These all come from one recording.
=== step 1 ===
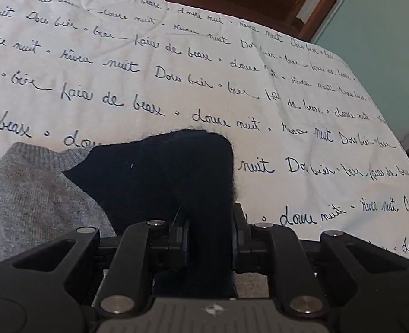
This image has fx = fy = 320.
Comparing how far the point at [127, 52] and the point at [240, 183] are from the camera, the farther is the point at [127, 52].
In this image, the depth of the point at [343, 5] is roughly 1242 mm.
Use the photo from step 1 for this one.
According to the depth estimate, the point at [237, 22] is 581 mm from the camera.
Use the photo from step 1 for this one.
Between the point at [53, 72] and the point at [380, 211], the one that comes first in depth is the point at [53, 72].
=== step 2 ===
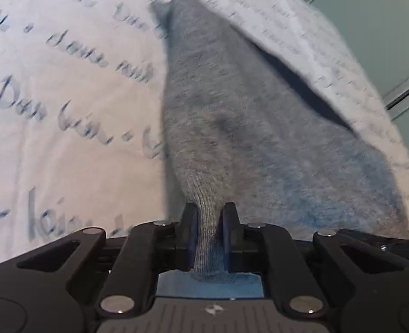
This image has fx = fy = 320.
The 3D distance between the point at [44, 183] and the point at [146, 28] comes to 188 mm.
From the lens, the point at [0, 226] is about 131 mm away.
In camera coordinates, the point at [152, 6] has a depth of 307 mm.
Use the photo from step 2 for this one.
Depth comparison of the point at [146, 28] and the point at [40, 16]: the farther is the point at [146, 28].
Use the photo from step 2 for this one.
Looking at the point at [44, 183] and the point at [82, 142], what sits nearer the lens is the point at [44, 183].
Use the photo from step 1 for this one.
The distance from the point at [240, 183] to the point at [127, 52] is 232 mm.
